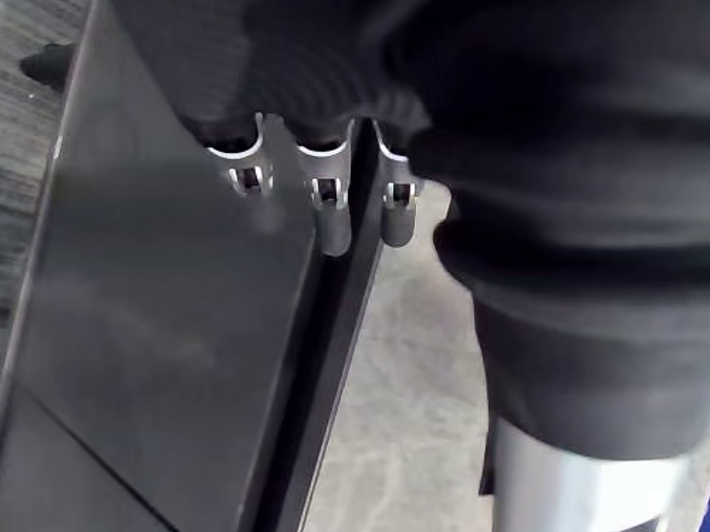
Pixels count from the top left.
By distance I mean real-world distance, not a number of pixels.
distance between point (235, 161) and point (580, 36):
4.0 in
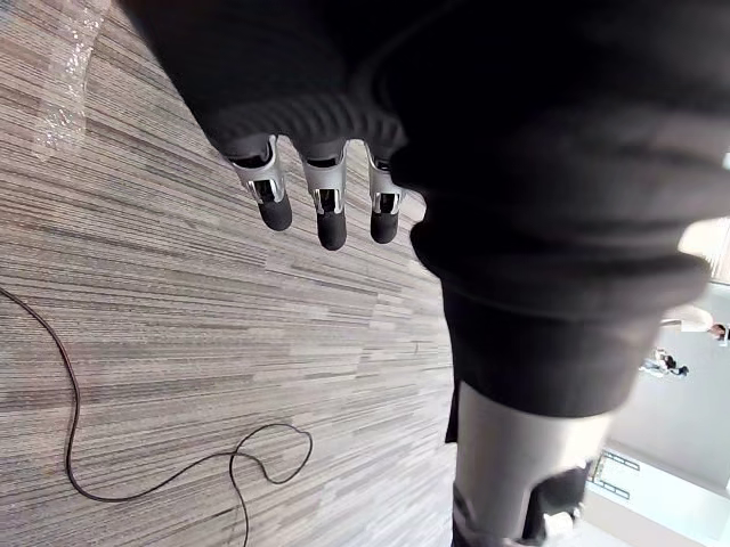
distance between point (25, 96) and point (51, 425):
18.9 in
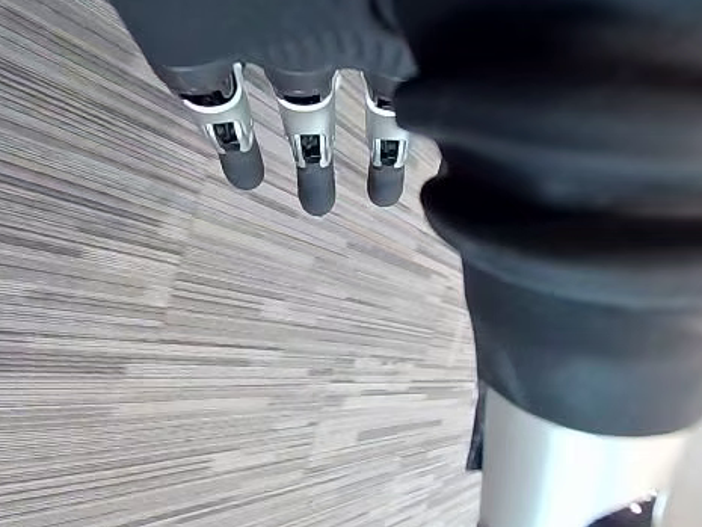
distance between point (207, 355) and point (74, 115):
15.3 in
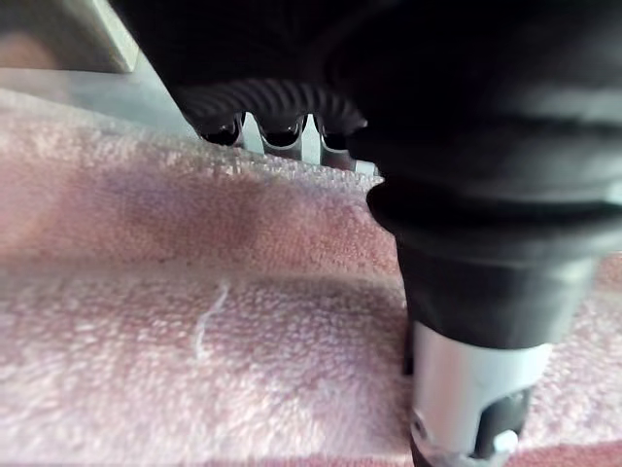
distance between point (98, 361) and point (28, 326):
1.1 in
